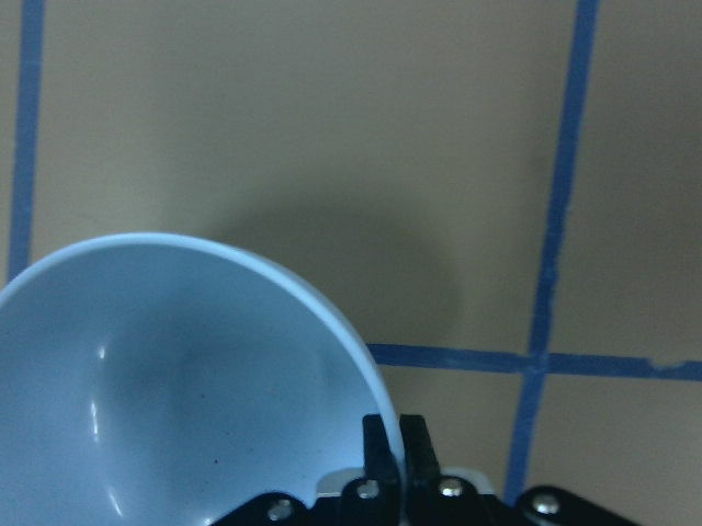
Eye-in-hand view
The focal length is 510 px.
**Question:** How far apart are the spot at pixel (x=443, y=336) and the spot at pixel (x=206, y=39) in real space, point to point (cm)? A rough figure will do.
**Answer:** approx. 17cm

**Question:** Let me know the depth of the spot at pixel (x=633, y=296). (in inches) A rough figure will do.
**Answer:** approx. 9in

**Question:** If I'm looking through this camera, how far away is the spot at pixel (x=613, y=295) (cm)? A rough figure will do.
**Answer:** approx. 24cm

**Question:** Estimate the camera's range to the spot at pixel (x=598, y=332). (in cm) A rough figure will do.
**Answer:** approx. 24cm

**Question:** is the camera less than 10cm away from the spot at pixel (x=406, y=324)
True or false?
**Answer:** false

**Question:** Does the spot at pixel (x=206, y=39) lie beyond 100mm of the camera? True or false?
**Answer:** true

